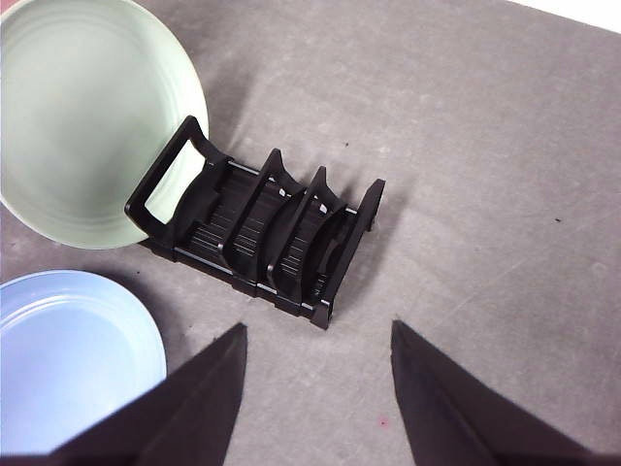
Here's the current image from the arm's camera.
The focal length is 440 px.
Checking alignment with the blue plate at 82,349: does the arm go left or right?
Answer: I'm going with left.
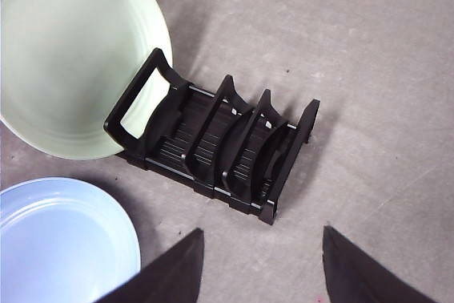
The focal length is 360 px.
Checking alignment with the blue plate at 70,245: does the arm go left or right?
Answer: I'm going with left.
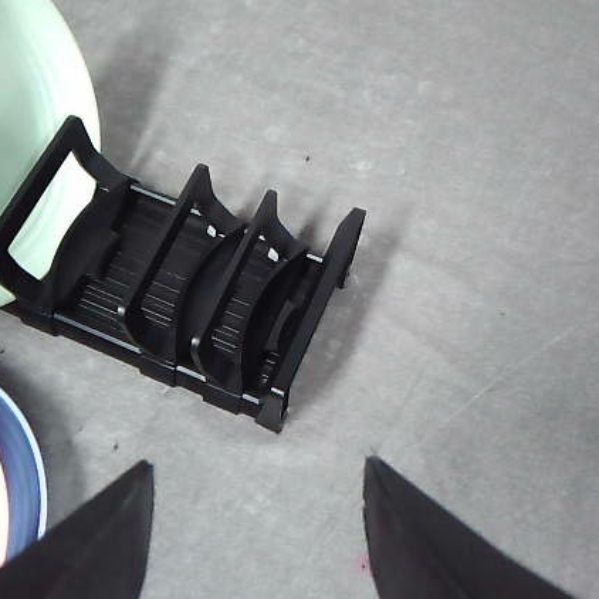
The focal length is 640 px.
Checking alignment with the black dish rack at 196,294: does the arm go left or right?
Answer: I'm going with left.
